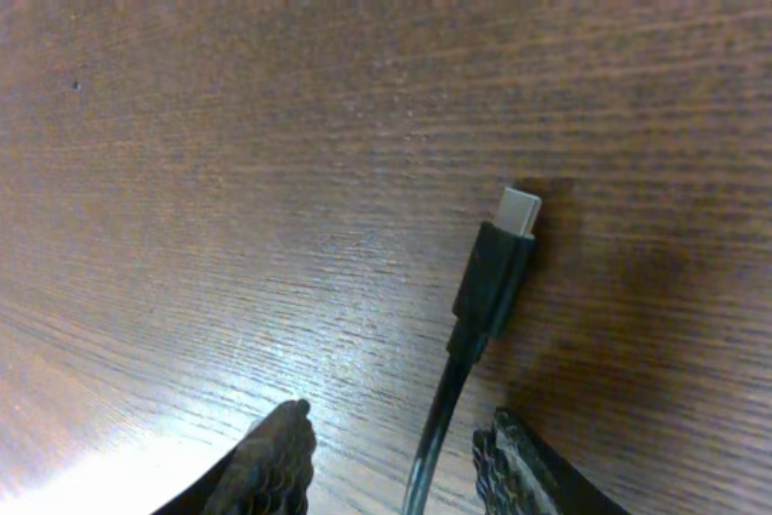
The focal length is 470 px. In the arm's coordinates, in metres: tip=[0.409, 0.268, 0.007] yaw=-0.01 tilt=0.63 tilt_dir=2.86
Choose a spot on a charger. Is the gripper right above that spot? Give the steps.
Charger: at (493, 279)
Going straight down, the gripper lands at: (439, 391)
Offset right in the picture ≈ 0.016 m
Offset up in the picture ≈ 0.032 m
Picture right, in the arm's axes = (cos(yaw), sin(yaw)) = (cos(-0.01), sin(-0.01)) = (1.000, -0.010)
Picture up, in the arm's axes = (-sin(yaw), cos(yaw)) = (0.010, 1.000)
Move = offset right × picture right + offset up × picture up = 0.016 × (1.000, -0.010) + 0.032 × (0.010, 1.000) = (0.016, 0.032) m
Target = tip + move = (0.409, 0.268) + (0.016, 0.032) = (0.425, 0.300) m
Distance to move = √(0.016² + 0.032²) = 0.036 m
Lined up (within 0.02 m)? 0.036 ≥ 0.02, so no
